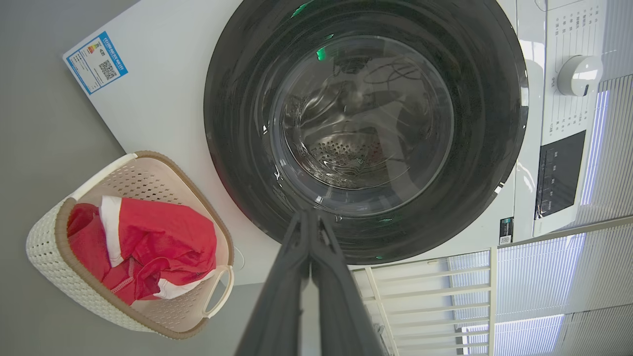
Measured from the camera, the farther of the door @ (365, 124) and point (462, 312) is point (462, 312).
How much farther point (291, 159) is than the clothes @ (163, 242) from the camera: 9 cm.
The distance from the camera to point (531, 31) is 29 cm.
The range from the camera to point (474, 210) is 37 cm.
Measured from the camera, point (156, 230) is 34 cm away.
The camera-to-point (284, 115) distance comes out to 41 cm.
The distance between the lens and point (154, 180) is 42 cm.
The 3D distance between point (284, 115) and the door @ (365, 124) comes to 14 cm.
